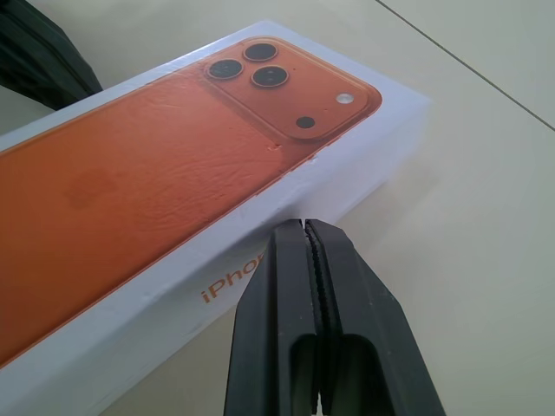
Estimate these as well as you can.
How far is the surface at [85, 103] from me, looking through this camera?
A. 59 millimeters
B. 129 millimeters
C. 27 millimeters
B
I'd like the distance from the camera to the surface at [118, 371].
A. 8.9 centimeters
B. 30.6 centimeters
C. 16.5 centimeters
A
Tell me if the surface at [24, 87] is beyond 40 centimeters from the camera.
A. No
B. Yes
A
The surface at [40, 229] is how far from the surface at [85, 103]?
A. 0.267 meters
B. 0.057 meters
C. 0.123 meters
B
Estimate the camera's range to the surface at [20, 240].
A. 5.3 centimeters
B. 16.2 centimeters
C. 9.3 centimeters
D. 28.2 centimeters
C
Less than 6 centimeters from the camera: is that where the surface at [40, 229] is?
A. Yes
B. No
B
